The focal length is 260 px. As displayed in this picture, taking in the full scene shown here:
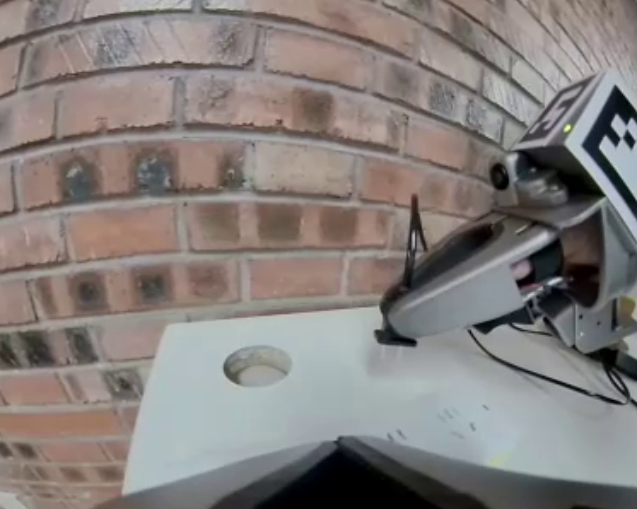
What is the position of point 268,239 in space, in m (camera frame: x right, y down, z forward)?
(-0.053, -0.017, 0.279)

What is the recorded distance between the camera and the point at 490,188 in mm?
372

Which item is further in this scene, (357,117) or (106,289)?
(357,117)

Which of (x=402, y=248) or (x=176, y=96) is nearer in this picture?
(x=176, y=96)

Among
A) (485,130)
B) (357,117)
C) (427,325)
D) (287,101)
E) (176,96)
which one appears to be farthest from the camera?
(485,130)

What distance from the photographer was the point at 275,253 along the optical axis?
285mm

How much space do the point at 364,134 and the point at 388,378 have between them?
10.11 inches

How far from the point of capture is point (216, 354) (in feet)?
0.696

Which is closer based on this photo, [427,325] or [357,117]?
[427,325]

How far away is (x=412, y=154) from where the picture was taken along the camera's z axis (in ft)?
1.022

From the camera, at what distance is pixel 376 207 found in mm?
313

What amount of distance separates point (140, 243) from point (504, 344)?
430 mm

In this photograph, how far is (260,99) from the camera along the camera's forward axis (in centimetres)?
24.2

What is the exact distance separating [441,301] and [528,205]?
80mm

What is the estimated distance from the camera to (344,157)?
0.935 feet

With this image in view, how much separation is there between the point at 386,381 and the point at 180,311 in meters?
0.227

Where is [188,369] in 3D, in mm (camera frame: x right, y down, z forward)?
(-110, 92, 187)

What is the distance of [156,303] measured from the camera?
0.820 feet

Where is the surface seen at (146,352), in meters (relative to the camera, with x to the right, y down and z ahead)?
(-0.203, 0.105, 0.253)

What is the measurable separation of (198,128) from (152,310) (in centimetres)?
18.9

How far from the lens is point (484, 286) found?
11.9 centimetres

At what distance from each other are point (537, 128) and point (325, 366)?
23.6 cm

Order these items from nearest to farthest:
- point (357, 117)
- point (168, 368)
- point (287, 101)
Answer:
point (168, 368) < point (287, 101) < point (357, 117)
